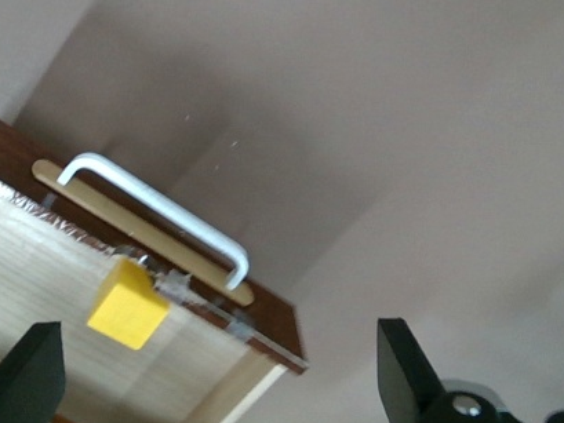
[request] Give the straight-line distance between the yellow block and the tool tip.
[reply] 11.1 in
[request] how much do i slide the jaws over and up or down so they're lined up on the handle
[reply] Left by 4.2 in / up by 0.4 in
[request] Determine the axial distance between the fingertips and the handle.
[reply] 9.3 in
